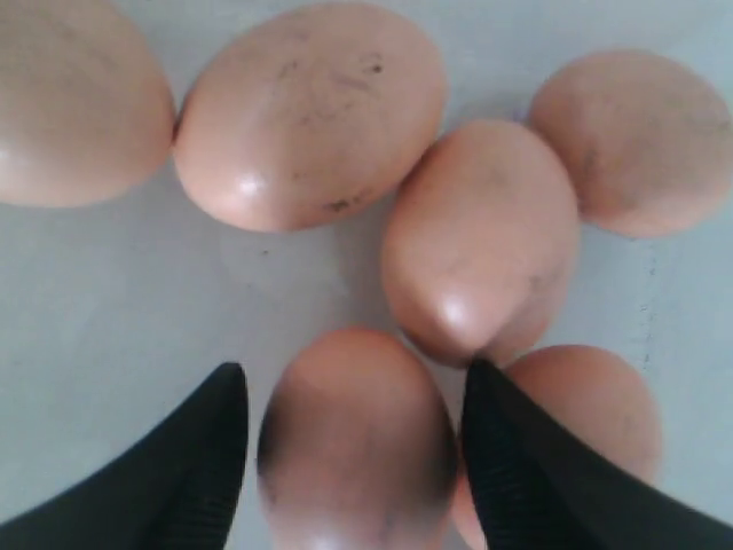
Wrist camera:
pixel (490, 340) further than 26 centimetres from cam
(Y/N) N
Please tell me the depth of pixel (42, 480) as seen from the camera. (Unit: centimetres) 13
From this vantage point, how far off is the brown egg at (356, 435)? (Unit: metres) 0.10
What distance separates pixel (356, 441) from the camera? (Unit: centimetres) 10
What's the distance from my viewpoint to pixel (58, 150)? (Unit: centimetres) 9
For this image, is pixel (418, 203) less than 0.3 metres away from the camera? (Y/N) Y
